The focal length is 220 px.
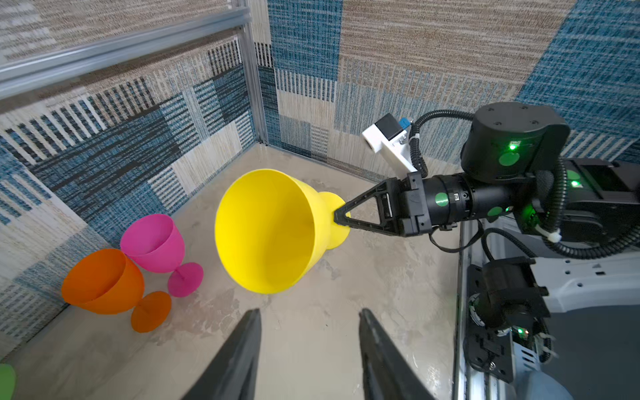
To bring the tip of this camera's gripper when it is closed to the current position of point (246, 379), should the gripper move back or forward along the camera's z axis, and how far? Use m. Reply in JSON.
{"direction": "back", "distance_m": 0.017}

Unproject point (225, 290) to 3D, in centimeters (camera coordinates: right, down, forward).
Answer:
(-18.3, 19.6, 48.8)

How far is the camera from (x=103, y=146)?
458mm

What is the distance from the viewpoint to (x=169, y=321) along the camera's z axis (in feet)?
1.461

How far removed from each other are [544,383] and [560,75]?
506 millimetres

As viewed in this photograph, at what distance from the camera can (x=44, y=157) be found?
38.6cm

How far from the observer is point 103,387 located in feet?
1.240

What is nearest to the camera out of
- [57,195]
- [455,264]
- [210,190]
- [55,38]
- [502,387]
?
[55,38]

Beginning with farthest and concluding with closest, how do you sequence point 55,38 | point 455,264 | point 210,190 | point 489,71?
point 210,190
point 455,264
point 489,71
point 55,38

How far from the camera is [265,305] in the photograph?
46.9 cm

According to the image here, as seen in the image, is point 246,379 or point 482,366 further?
point 482,366

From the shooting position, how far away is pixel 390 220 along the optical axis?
279mm

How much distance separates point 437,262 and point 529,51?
0.432 metres

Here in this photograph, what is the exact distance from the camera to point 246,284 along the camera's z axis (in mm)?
172

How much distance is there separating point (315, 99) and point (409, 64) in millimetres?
270

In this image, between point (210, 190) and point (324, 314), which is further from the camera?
point (210, 190)

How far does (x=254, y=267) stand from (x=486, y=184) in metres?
0.273

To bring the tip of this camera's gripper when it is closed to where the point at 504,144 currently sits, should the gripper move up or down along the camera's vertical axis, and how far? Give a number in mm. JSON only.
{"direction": "up", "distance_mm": 96}

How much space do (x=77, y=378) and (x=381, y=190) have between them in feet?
1.922

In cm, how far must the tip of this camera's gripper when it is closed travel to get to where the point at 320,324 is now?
40.0

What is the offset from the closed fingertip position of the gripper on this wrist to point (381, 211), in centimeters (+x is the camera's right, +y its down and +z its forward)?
(9.5, -3.0, 19.8)

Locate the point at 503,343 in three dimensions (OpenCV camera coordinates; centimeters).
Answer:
(36.2, 26.0, 41.7)

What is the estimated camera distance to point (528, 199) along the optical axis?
0.813ft

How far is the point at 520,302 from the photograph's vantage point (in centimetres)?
35.0

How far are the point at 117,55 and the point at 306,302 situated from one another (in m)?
0.551

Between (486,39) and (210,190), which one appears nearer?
(486,39)

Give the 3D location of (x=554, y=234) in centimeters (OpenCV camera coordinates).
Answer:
(24.9, 3.8, 22.7)
